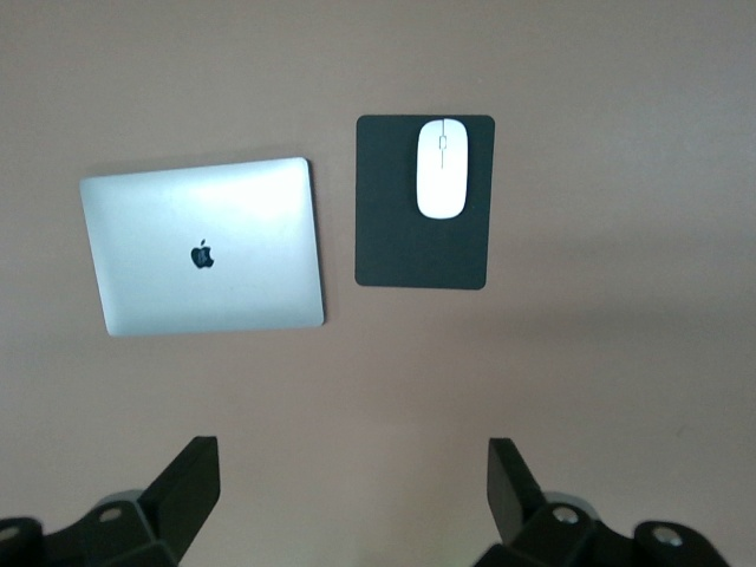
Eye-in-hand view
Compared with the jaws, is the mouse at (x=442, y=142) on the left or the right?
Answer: Right, judging by the image.
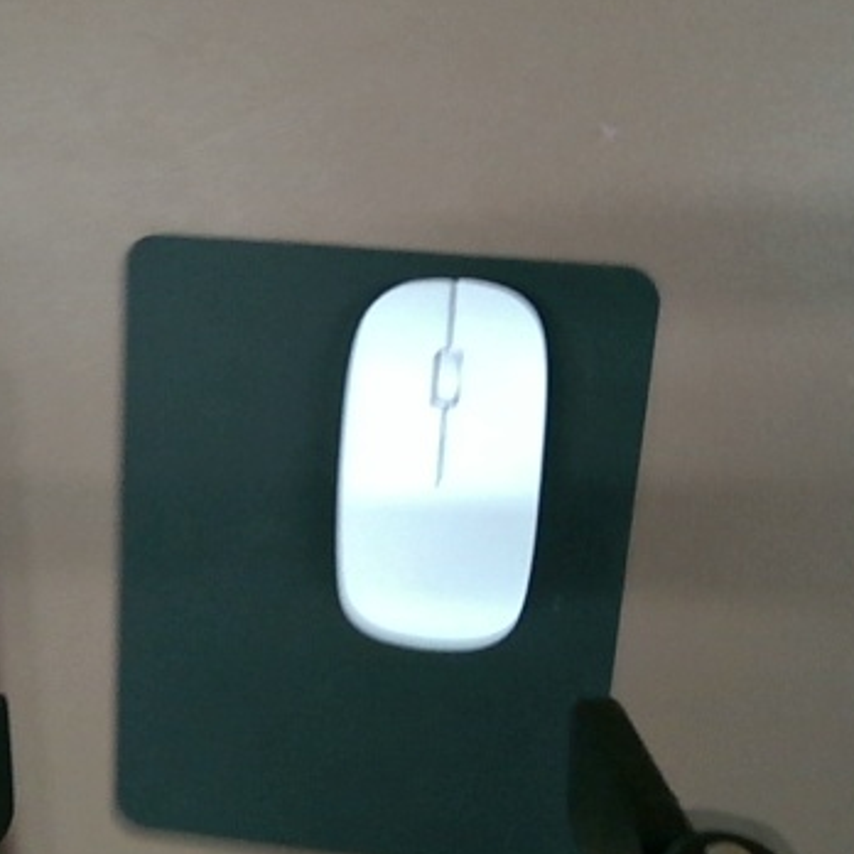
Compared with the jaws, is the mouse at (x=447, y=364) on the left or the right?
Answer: Right, judging by the image.
